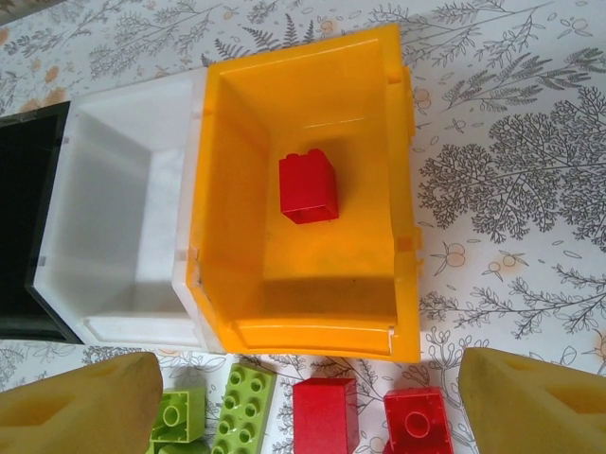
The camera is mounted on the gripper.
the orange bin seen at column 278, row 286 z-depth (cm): 26.3
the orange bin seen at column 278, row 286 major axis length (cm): 18.0
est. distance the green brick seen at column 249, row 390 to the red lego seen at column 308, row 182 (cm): 14.3
